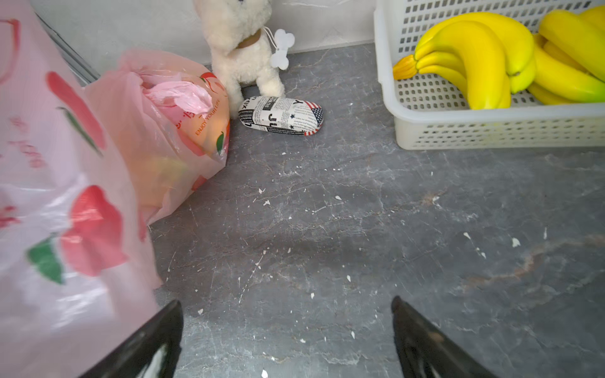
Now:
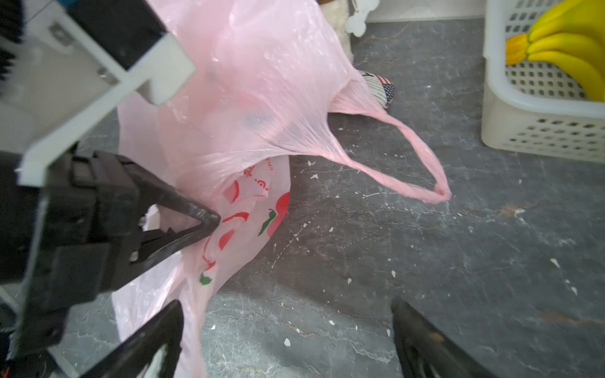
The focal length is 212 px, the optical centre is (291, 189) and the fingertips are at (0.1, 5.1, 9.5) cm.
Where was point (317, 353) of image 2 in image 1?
[293, 375]
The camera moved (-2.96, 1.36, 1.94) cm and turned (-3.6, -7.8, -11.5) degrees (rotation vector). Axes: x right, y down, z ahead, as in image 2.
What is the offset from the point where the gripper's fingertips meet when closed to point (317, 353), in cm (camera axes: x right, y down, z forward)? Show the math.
In image 1: (293, 375)
Lens distortion: small, but non-square pixels can throw off triangulation
Depth by eye ≈ 22.9 cm
Right of the camera ≈ 2.8 cm
Down from the camera ≈ 16.6 cm
Offset = (right, down, depth) − fingertips = (2.8, 16.6, 22.9) − (0.1, 5.1, 9.5) = (2.7, 11.5, 13.4) cm
Between the fingers? no
